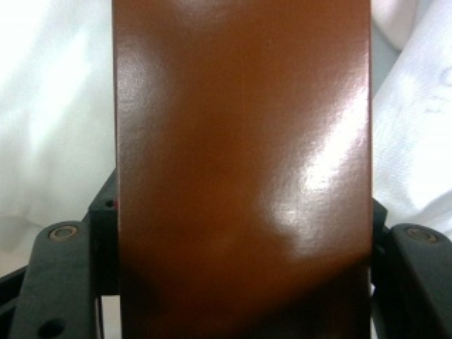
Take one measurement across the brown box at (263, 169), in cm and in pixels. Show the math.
Physical size ≈ 5.7 cm
Endpoints: (117, 169), (370, 169)
Size in the image = 370 − 117 = 253 px
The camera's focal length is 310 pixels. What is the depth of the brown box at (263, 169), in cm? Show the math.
Distance from the camera = focal length × physical size / size in the image = 310 × 5.7 / 253 = 7.0 cm
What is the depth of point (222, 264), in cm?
7.0
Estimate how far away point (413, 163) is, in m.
0.133
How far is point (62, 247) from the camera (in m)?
0.069
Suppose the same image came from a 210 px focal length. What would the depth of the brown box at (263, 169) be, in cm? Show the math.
Distance from the camera = focal length × physical size / size in the image = 210 × 5.7 / 253 = 4.7 cm
